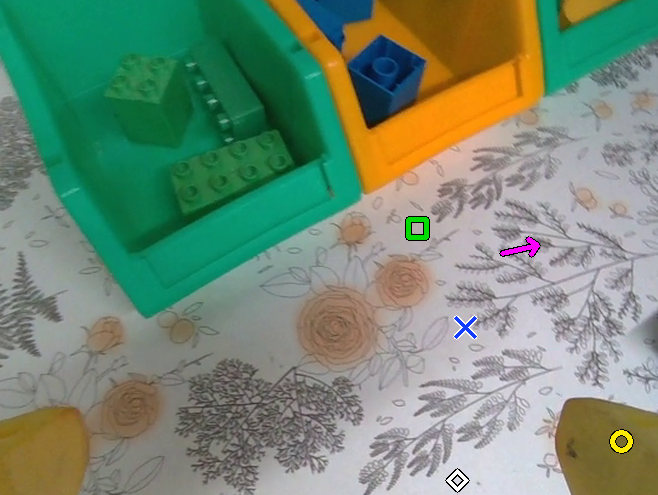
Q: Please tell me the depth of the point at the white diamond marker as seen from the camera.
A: 209 mm
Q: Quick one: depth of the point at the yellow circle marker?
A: 77 mm
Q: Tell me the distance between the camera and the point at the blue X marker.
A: 240 mm
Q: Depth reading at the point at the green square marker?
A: 263 mm
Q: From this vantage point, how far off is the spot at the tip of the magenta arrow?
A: 260 mm
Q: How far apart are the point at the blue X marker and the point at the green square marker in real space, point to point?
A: 59 mm
